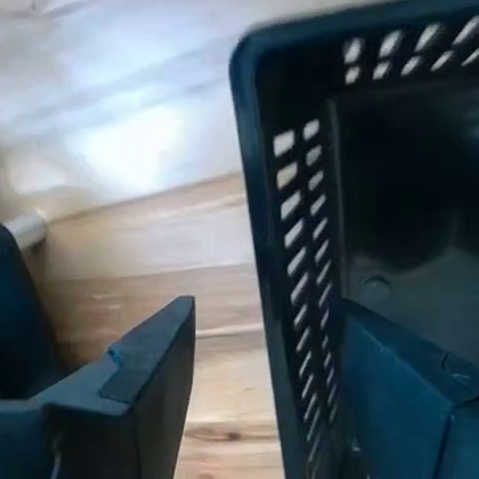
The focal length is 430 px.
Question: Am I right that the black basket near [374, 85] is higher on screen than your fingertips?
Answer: yes

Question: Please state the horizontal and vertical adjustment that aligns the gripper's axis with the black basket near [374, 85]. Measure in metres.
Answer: right: 0.029, up: 0.056

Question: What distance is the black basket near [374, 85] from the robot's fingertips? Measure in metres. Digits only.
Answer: 0.069

